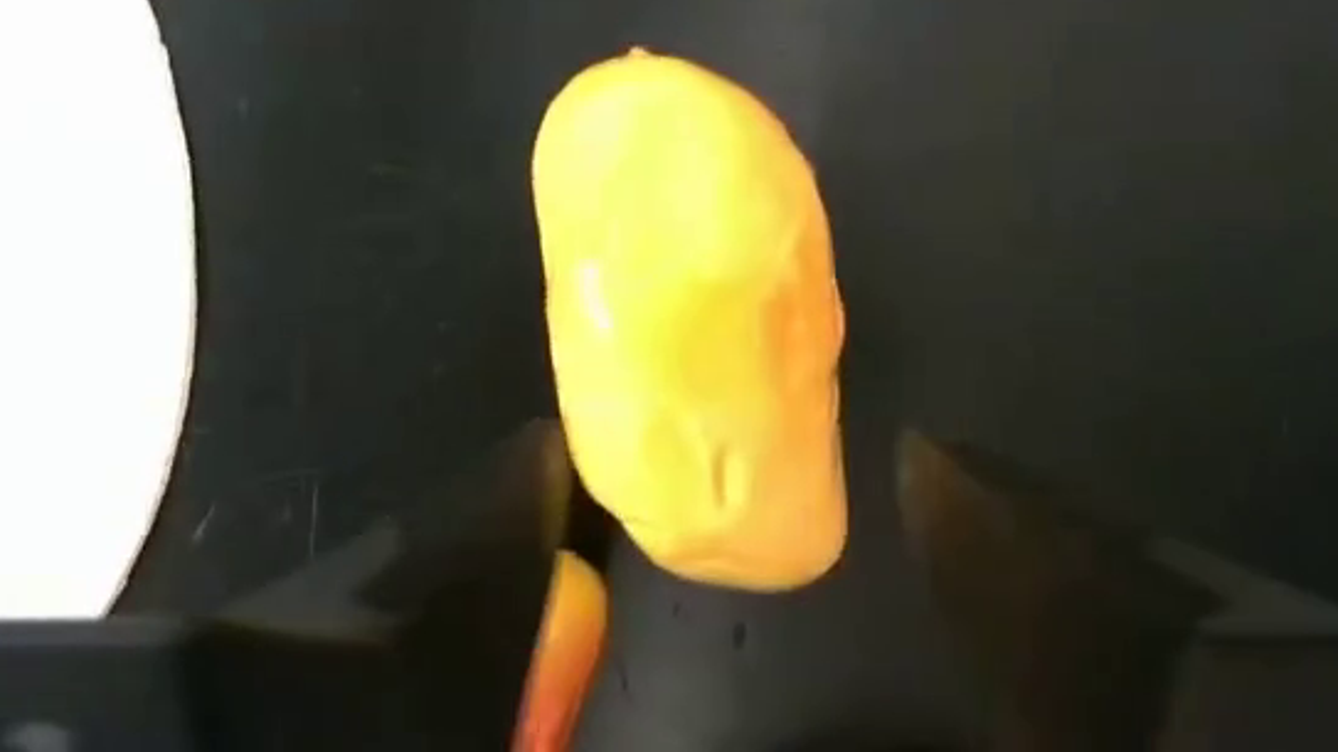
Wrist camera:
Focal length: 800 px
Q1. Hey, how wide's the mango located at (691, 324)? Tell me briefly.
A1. The mango located at (691, 324) is approximately 5.9 cm in width.

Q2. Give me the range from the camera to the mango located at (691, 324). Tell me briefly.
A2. The distance from the camera to the mango located at (691, 324) is 14.6 cm.

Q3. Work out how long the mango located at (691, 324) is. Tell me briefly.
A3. Tip to tip, the mango located at (691, 324) measures about 10.6 cm.

